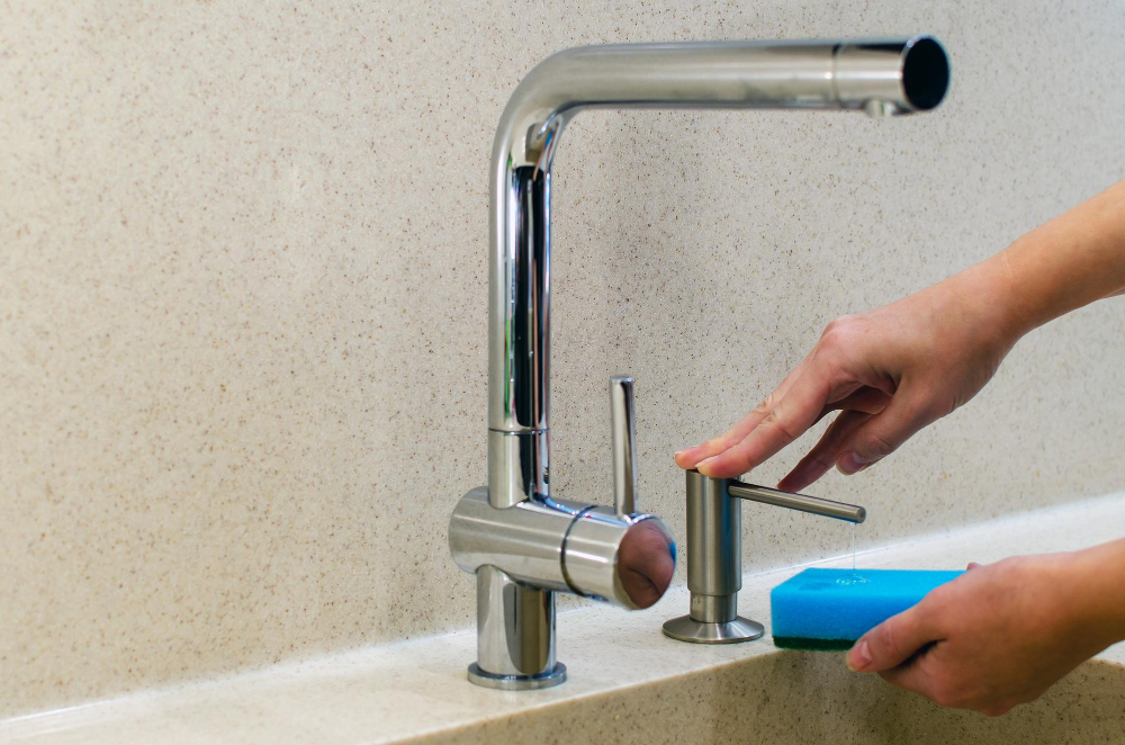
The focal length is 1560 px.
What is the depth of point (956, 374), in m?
0.77
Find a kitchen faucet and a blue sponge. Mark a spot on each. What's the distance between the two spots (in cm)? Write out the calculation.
Kitchen faucet: pixel (521, 180), depth ≈ 69.1 cm
Blue sponge: pixel (844, 603), depth ≈ 73.0 cm
Offset in the image plane ≈ 24.5 cm
Depth offset = 73.0 - 69.1 = 3.9 cm
Total distance = √(offset in the image plane² + depth offset²) = √(24.5² + 3.9²) = 24.8 cm
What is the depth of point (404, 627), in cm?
77.2
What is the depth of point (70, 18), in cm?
67.8
